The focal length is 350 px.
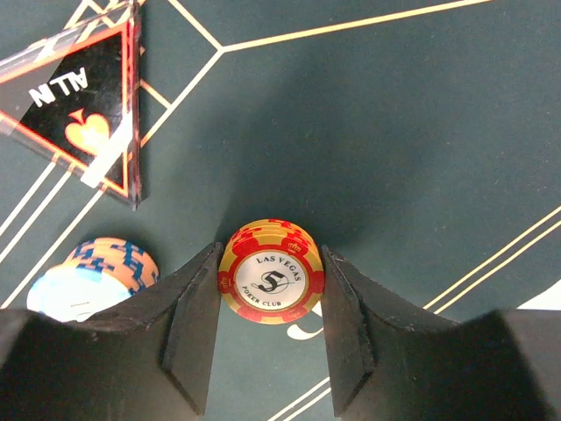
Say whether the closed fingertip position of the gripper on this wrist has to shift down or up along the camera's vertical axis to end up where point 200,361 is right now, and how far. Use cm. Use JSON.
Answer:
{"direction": "down", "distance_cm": 2.7}

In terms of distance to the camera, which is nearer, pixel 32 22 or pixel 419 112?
pixel 32 22

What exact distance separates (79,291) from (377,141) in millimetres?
126

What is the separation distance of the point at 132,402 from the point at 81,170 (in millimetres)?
92

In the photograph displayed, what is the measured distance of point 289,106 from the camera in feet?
0.417

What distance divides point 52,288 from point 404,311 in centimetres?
12.1

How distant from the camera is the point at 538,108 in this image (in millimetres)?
135

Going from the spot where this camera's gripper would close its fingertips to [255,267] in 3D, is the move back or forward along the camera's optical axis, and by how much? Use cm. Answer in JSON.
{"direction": "back", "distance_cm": 2.4}

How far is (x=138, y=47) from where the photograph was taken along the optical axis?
0.368 ft

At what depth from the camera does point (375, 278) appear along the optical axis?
16.3 cm

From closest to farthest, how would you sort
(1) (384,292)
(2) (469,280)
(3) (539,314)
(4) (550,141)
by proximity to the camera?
(3) (539,314)
(1) (384,292)
(4) (550,141)
(2) (469,280)

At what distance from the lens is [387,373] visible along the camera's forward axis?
0.061 m

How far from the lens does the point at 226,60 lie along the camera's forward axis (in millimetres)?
119

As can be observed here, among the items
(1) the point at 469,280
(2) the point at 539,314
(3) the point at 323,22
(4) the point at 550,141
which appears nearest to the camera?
(2) the point at 539,314

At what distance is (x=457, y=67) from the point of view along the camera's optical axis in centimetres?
12.6

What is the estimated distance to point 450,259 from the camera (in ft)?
0.533

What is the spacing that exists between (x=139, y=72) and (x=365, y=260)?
0.392 ft

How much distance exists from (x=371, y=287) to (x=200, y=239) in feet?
0.258

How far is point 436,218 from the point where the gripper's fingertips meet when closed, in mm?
74

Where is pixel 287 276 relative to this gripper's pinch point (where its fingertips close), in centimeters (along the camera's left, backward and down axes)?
(-0.6, 2.3, 0.6)

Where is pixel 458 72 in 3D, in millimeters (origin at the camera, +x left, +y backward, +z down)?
(-67, -127, -51)

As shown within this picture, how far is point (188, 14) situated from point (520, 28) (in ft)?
0.382

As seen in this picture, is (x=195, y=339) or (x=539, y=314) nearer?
(x=539, y=314)

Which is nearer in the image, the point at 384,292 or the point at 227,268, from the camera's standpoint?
the point at 384,292

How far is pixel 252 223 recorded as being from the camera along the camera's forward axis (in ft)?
0.447

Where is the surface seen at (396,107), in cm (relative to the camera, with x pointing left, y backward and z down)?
(-4.5, -13.1, -3.9)

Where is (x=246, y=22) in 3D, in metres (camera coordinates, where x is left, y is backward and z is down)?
(0.011, -0.114, -0.062)
